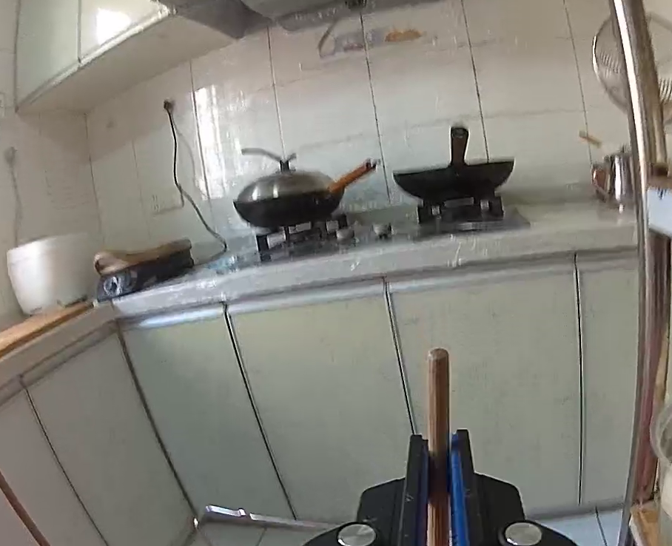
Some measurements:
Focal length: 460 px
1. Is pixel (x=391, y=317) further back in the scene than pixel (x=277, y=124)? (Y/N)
N
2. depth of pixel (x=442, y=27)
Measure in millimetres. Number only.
1297
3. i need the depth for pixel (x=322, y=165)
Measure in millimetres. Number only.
1508
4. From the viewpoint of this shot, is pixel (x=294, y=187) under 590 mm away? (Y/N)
N
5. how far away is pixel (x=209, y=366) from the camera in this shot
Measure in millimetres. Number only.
1126
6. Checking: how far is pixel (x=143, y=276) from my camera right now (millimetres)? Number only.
1190
